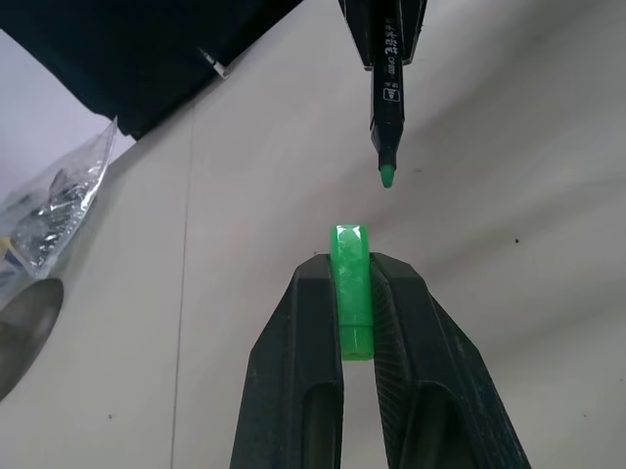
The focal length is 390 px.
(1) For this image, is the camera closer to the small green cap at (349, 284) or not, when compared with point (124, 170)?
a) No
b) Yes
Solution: b
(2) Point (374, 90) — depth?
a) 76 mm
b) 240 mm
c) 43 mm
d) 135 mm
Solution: d
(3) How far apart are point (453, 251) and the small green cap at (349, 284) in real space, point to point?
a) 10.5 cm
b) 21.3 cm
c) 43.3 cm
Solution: a
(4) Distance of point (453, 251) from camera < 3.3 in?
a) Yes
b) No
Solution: b
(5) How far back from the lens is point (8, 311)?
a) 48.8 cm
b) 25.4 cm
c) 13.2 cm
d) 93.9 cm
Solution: a
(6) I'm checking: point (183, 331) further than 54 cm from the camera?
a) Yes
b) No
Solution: b
